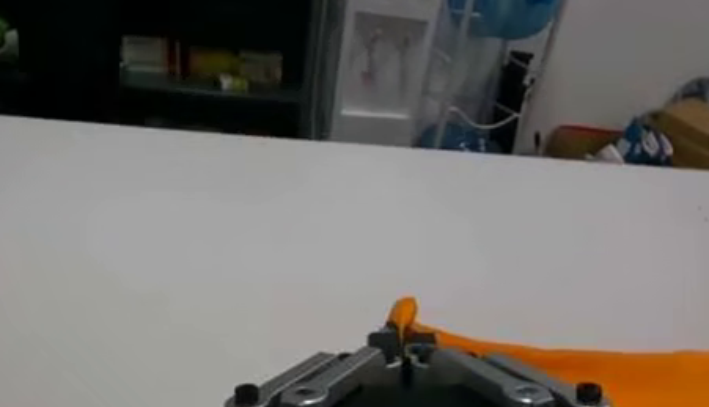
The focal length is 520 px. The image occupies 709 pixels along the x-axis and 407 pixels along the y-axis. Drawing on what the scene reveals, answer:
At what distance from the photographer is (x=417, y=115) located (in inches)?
75.65

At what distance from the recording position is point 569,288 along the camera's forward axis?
441 mm

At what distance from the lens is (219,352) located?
0.323m

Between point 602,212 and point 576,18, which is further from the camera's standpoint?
point 576,18

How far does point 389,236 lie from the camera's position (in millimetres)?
470

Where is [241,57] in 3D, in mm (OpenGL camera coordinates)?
(-386, 499, -1796)

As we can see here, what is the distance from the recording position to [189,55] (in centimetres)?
177.5

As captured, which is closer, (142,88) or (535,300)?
(535,300)

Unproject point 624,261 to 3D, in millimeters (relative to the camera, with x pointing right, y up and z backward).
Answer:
(265, -57, -492)

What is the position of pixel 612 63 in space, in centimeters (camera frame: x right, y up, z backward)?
(113.6, 61.5, -223.0)

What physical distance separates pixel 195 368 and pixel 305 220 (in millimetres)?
189

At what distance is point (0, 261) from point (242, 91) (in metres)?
1.382

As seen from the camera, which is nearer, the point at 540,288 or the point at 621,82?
the point at 540,288

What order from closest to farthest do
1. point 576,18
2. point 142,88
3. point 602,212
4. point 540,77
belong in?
point 602,212 < point 142,88 < point 540,77 < point 576,18

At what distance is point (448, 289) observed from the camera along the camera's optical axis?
413 mm

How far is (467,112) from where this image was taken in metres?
2.184

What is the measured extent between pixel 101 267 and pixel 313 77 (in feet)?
4.954

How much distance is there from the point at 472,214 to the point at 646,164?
1.969 m

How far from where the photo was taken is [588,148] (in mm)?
2275

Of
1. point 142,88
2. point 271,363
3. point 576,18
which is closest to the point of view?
point 271,363

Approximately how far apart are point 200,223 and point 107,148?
0.166 m

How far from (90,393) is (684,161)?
8.000ft

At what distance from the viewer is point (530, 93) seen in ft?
6.234
